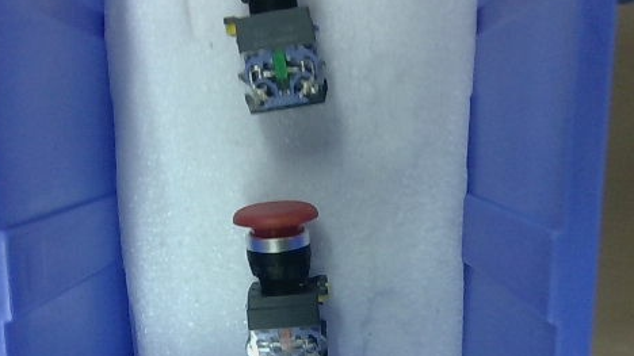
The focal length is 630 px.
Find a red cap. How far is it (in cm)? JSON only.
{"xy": [268, 218], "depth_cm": 26.8}
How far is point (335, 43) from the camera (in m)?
0.29
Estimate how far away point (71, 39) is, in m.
0.26
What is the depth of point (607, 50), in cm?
18.7
